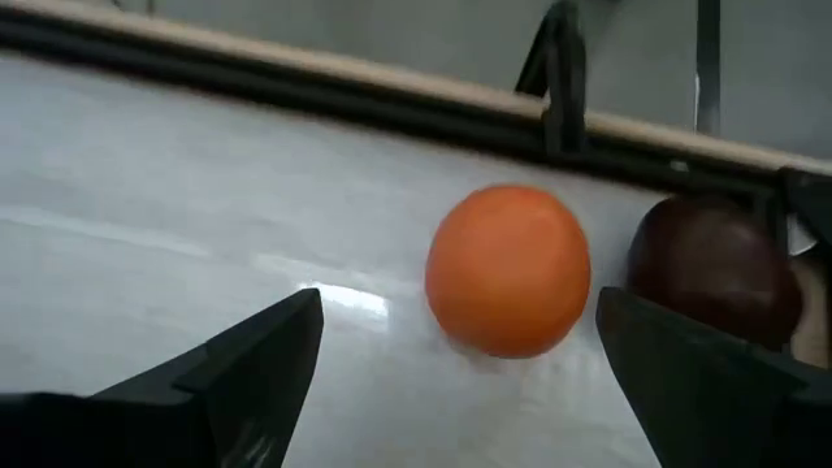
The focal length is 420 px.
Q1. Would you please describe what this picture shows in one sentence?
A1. A gripper with two black fingers is positioned over a shiny, pale surface holding an orange fruit and a dark red, round object, with a black and light tan edge running behind them.

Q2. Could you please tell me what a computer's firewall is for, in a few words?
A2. Blocking unwanted network traffic.

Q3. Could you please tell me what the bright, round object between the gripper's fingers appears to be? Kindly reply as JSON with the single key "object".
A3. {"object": "orange"}

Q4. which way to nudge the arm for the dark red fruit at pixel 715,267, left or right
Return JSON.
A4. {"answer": "right"}

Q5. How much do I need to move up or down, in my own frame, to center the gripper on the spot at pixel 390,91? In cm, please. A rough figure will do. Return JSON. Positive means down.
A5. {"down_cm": -5}

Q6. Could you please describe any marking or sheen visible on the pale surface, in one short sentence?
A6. The pale surface is glossy, with a bright white patch of reflected light and fainter streaks.

